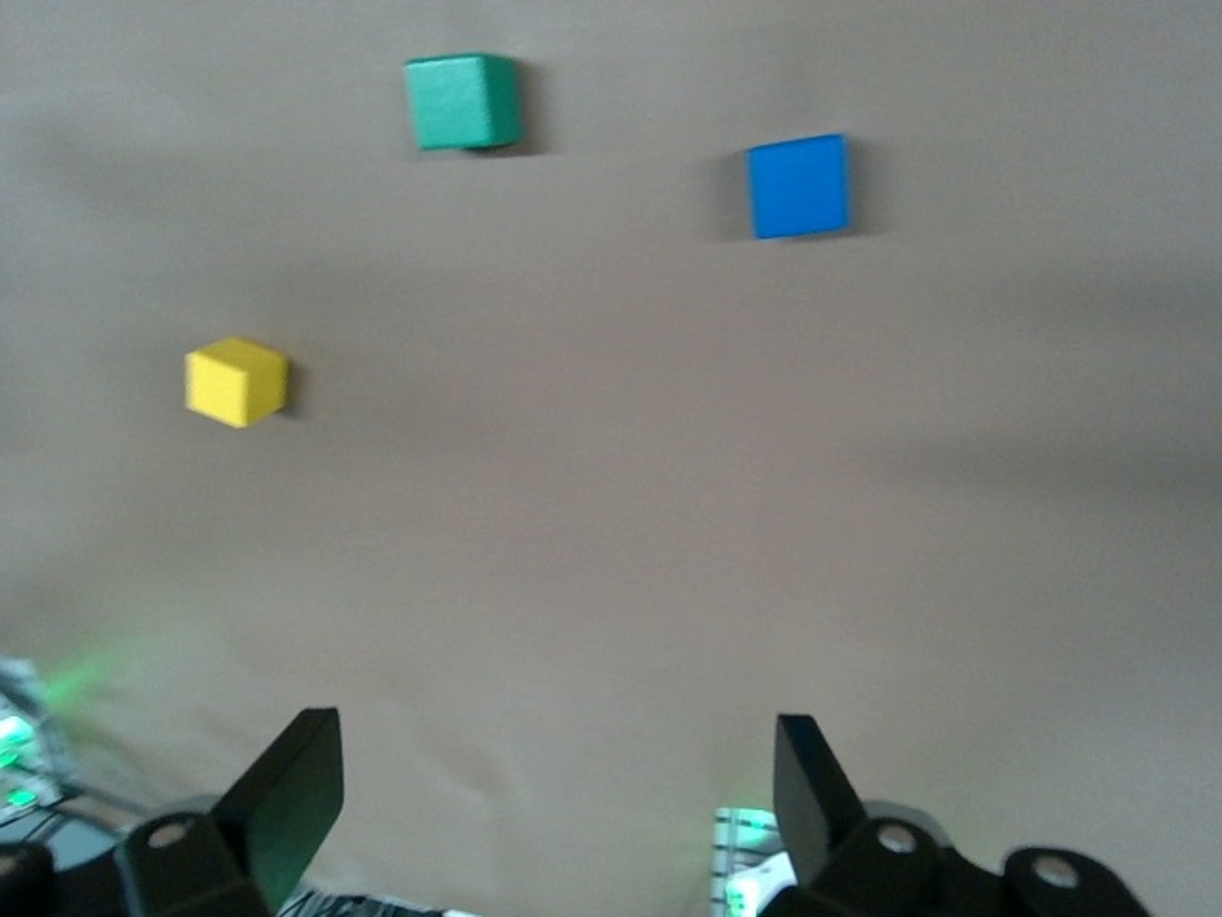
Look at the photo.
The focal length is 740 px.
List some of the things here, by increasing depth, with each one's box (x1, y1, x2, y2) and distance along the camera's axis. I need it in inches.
blue cube: [748, 134, 850, 239]; 16.0 in
green cube: [405, 53, 521, 149]; 16.8 in
yellow cube: [185, 338, 288, 428]; 22.0 in

